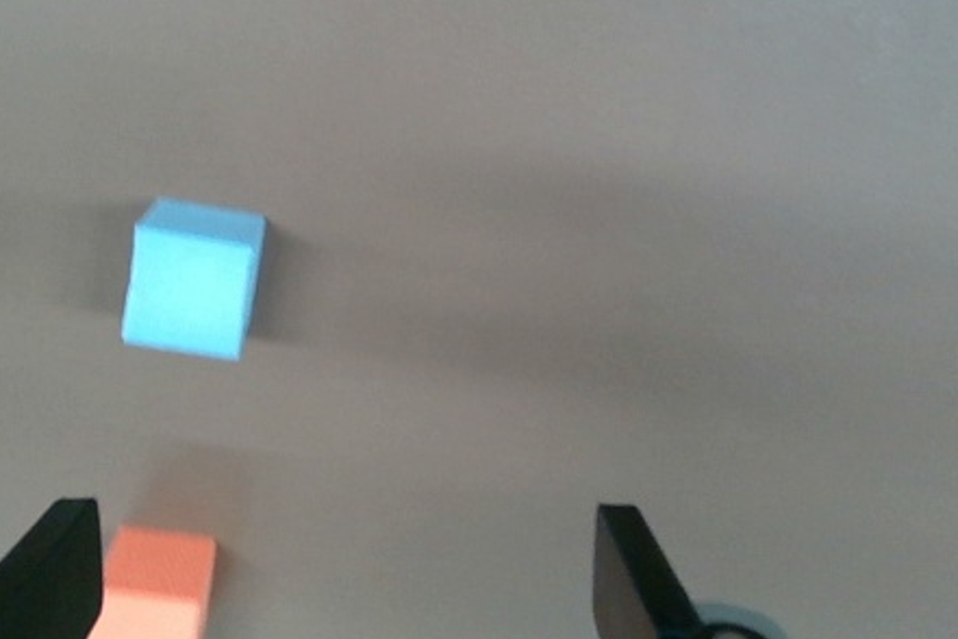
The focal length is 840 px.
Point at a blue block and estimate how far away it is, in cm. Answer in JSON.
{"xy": [196, 255], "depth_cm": 42.1}
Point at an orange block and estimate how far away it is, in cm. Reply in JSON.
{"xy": [157, 572], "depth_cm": 49.5}
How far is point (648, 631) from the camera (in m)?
0.115
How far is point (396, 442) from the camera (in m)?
0.523
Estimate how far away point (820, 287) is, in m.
0.515
